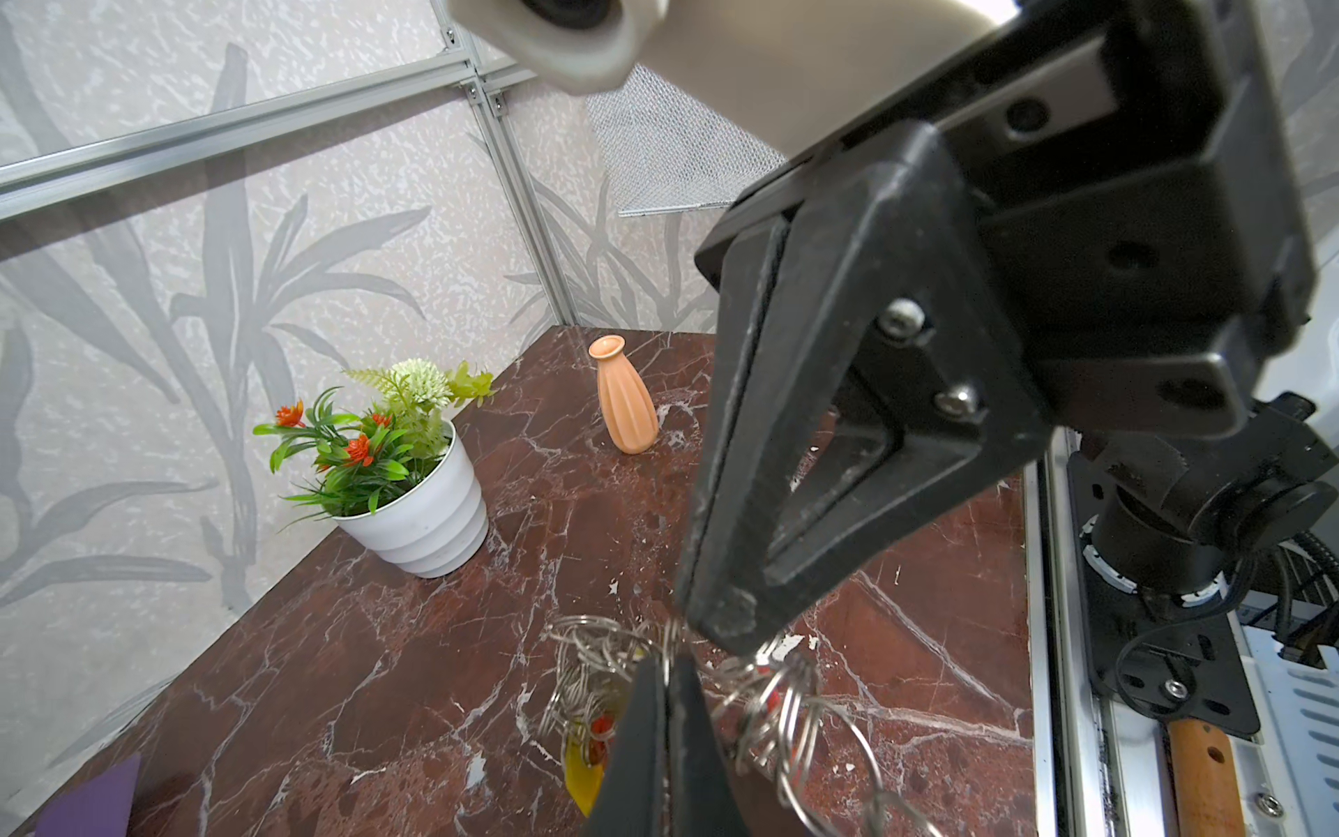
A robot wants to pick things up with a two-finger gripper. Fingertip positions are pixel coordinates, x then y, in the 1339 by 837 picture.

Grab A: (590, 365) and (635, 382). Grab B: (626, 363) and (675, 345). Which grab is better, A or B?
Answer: A

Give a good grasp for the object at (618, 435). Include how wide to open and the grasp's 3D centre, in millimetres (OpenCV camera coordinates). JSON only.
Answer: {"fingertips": [[591, 383], [642, 364]], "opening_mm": 57, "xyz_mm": [-54, -42, 501]}

